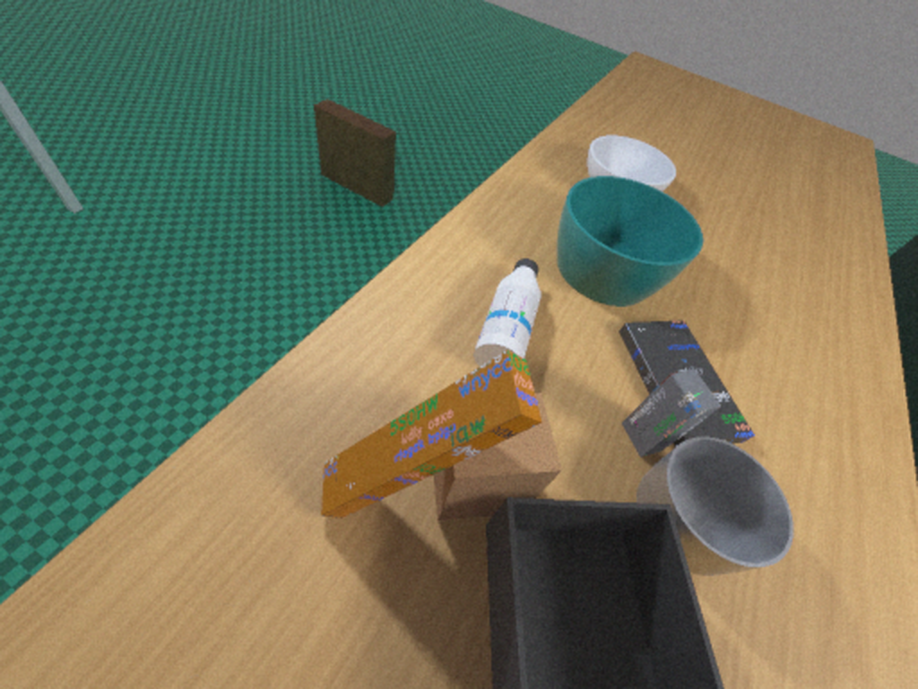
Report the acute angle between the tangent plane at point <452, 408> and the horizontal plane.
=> 53°
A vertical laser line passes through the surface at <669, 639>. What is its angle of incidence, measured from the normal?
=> 90°
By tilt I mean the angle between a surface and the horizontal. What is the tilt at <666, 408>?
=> 90°
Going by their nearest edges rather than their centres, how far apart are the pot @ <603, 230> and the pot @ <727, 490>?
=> 19.0 centimeters
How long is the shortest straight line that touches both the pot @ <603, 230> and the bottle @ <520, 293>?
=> 4.0 centimeters
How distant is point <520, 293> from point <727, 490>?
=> 27.6 centimeters
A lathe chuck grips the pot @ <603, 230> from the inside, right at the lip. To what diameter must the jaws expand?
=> 16.1 centimeters
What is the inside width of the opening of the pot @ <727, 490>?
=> 9.9 centimeters
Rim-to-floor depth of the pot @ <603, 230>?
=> 8.2 centimeters
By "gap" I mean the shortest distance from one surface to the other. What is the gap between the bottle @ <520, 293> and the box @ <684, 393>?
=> 11.7 centimeters
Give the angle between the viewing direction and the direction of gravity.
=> 38°
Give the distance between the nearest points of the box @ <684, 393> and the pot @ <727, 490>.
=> 1.0 centimeters
